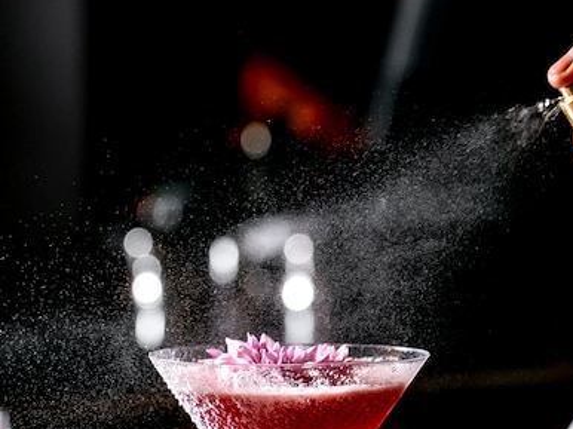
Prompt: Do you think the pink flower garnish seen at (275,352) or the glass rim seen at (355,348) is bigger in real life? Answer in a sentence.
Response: I'd go with the glass rim.

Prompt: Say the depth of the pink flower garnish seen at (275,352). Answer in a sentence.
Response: The depth is 34.6 inches.

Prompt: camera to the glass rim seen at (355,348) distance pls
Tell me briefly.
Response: Roughly 36.3 inches from the viewpoint.

